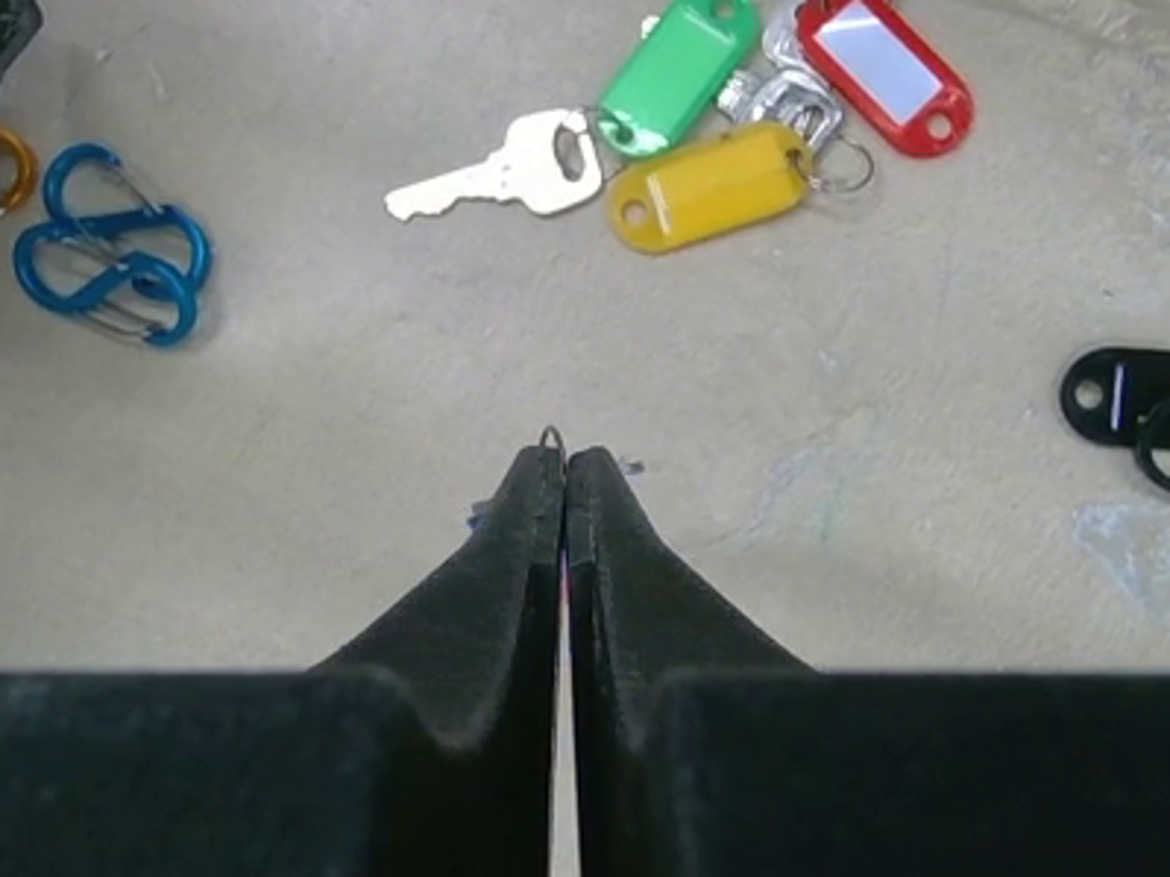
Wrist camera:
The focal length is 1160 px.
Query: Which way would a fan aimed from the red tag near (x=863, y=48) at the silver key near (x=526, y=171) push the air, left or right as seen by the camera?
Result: left
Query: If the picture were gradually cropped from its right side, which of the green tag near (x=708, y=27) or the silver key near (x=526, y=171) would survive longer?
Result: the silver key
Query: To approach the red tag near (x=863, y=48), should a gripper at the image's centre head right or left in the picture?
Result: right
